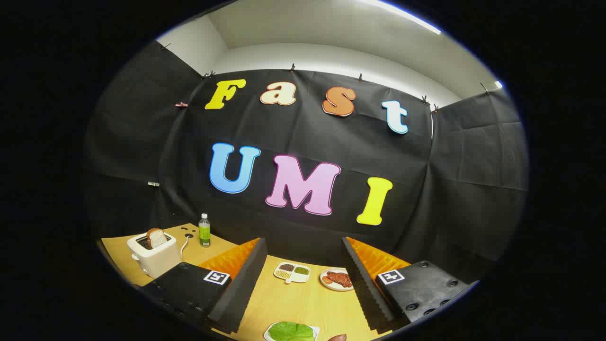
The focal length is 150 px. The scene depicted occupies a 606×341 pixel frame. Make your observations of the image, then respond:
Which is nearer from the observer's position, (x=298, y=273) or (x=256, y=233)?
(x=298, y=273)

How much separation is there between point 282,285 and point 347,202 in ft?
1.788

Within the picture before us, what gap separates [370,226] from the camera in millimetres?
747

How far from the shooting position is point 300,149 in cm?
79.2

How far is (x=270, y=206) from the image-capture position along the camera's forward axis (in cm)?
78.3

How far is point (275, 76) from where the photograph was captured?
84.5 cm

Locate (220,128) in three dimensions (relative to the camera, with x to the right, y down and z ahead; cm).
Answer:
(-55.5, -35.3, 84.0)

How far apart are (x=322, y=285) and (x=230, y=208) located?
0.667m

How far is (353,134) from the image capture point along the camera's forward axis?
2.561 ft

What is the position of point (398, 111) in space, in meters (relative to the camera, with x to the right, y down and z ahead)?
(0.583, -0.477, 0.775)

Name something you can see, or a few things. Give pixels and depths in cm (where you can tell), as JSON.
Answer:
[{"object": "bottle", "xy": [204, 230], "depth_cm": 60.4}, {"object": "small white tray", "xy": [271, 334]}, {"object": "bench", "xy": [303, 308]}, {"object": "white toaster", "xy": [154, 255]}, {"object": "leafy greens", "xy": [291, 331]}]

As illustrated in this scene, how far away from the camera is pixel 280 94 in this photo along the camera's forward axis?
2.723 feet

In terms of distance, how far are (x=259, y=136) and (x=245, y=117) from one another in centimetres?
19.5

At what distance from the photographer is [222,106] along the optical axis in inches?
33.78

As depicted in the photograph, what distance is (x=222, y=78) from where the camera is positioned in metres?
0.887

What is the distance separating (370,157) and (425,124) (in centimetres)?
54.1

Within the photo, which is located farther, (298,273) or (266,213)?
(266,213)
